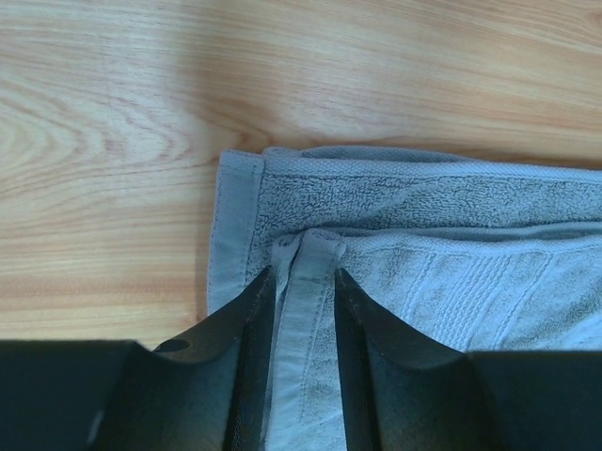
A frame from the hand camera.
farther from camera: the surface at (71, 158) than the surface at (386, 299)? Write 1 for yes and 0 for no.
0
farther from camera: the surface at (465, 17) than the surface at (239, 395)? Write 1 for yes and 0 for no.
1
farther from camera: the surface at (372, 366) than the surface at (144, 157)? Write 1 for yes and 0 for no.
0
how far away is the surface at (386, 299) from the surface at (372, 366)
0.115 m
Report the depth value at the surface at (314, 205).
0.147 m
The surface at (314, 205) and the surface at (465, 17): distance?
0.085 m
I need the actual distance from the surface at (144, 157) to the surface at (71, 158), not the on-screen one.
0.024 m
